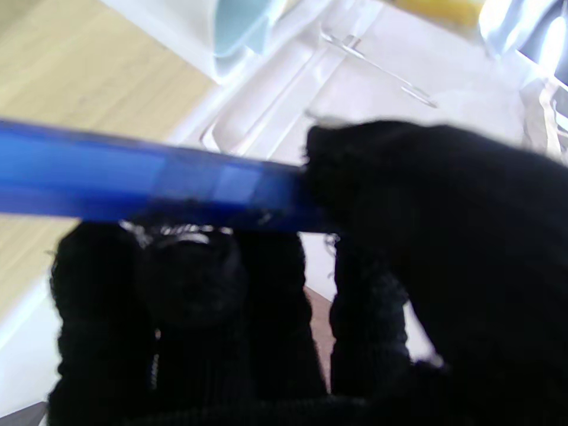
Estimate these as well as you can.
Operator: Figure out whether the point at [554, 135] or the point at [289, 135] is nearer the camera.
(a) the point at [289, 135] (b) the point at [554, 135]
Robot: (a)
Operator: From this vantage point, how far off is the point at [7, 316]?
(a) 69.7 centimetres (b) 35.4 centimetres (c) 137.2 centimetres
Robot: (b)
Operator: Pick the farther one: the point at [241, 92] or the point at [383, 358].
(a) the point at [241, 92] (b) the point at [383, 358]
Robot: (a)
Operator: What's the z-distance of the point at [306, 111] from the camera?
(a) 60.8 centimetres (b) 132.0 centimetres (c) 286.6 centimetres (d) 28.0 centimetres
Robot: (a)
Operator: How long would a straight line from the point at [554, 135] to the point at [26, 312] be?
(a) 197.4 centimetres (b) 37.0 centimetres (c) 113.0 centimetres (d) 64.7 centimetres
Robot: (c)
